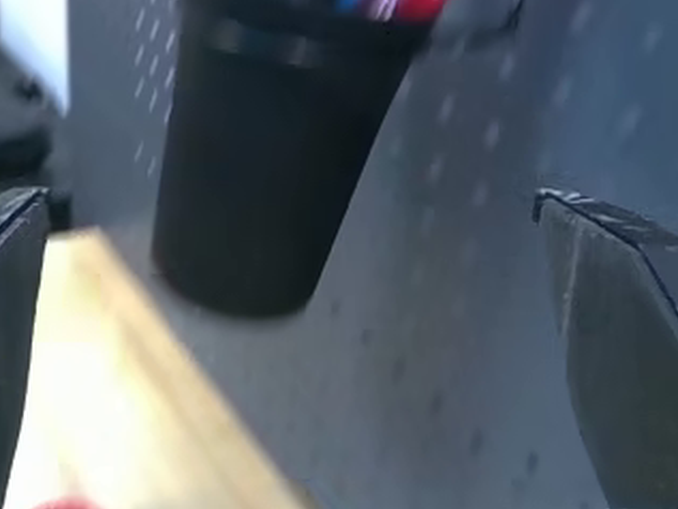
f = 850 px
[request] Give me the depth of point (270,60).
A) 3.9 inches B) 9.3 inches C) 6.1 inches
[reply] B
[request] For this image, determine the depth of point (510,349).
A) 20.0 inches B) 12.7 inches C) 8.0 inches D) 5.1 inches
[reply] B
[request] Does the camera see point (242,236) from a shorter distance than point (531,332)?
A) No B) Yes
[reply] B
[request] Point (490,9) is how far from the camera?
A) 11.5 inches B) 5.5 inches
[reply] A
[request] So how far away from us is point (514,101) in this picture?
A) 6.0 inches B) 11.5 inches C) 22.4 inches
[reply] B
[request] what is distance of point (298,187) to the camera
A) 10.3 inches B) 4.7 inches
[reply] A
